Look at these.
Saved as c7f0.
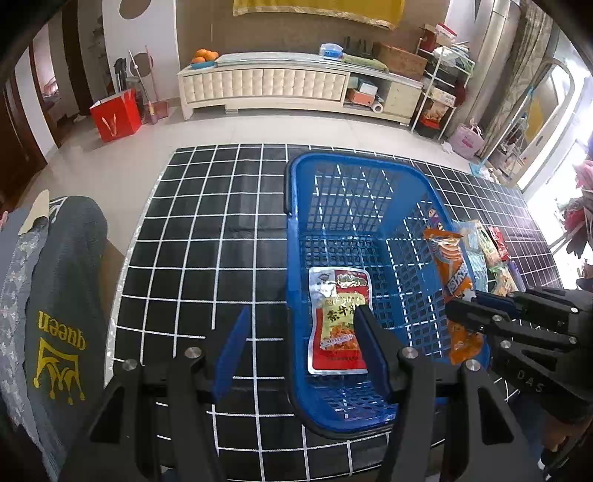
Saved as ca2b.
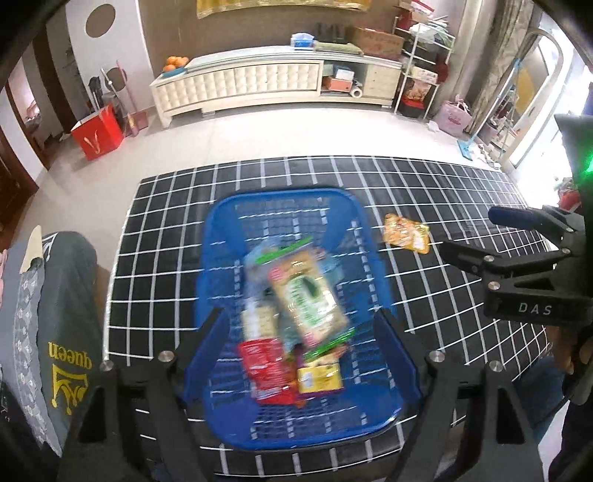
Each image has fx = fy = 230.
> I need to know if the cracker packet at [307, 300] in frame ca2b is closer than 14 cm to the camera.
No.
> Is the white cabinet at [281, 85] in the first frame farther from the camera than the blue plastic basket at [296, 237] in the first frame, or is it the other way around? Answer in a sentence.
Of the white cabinet at [281, 85] in the first frame and the blue plastic basket at [296, 237] in the first frame, the camera is farther from the white cabinet.
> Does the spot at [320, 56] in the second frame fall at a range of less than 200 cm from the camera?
Yes.
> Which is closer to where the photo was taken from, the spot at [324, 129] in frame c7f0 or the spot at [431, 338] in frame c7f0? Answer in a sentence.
Between the spot at [431, 338] in frame c7f0 and the spot at [324, 129] in frame c7f0, the nearer to the camera turns out to be the spot at [431, 338] in frame c7f0.
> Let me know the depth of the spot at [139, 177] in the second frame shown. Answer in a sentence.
From where the picture was taken, the spot at [139, 177] in the second frame shown is about 105.2 cm away.
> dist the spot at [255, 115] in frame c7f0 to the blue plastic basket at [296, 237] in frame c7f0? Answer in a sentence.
The spot at [255, 115] in frame c7f0 and the blue plastic basket at [296, 237] in frame c7f0 sit about 150.5 cm from each other.
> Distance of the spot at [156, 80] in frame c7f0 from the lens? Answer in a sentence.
The spot at [156, 80] in frame c7f0 is at a depth of 116.2 cm.
